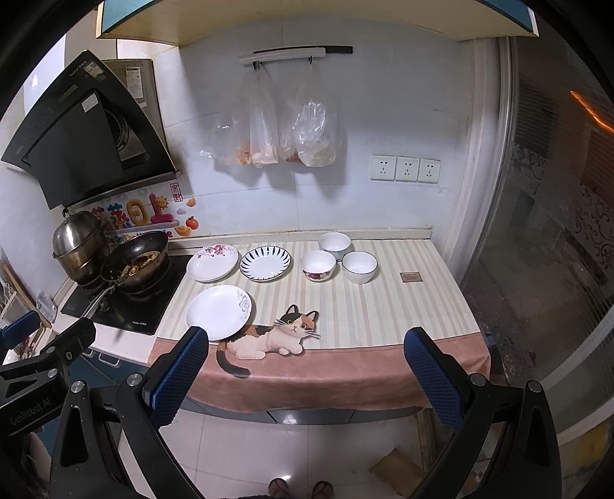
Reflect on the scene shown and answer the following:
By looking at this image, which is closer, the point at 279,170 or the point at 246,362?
the point at 246,362

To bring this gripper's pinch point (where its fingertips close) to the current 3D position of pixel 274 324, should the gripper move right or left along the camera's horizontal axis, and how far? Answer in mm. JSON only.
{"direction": "left", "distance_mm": 93}

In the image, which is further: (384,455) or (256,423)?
(256,423)

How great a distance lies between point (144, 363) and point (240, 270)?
0.489 metres

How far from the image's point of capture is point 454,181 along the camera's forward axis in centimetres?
77.9

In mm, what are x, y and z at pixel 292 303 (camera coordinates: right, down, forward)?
(-42, 135, 727)

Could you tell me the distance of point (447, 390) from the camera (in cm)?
7.0

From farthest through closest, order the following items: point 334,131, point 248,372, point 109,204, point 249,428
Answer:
point 249,428, point 109,204, point 334,131, point 248,372

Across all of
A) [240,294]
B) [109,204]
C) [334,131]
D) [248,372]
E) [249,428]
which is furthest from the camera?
[249,428]

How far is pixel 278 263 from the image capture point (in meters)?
0.878

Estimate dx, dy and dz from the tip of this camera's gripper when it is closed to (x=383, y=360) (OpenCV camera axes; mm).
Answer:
(198, 224, 426)

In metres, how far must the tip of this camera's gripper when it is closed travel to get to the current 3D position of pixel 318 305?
0.597

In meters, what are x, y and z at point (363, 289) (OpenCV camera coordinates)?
(0.187, 0.098, 0.752)

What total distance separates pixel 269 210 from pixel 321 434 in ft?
3.802

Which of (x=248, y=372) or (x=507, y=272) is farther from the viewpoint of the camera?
(x=507, y=272)

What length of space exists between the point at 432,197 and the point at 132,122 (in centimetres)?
111.8

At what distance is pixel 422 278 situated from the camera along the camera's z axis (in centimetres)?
77.4

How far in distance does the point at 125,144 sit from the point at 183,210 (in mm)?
398

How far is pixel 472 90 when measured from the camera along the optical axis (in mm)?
527

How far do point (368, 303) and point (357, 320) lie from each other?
0.076 metres

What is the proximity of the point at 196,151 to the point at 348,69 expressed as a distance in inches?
23.64

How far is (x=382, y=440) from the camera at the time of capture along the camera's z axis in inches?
37.40

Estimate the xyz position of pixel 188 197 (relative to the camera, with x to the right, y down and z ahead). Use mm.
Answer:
(-485, -258, 865)

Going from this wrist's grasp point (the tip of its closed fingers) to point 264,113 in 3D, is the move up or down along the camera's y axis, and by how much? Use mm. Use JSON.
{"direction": "up", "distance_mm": 473}

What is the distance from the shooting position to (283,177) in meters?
0.814

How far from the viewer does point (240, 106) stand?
0.597 m

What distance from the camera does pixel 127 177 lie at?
692mm
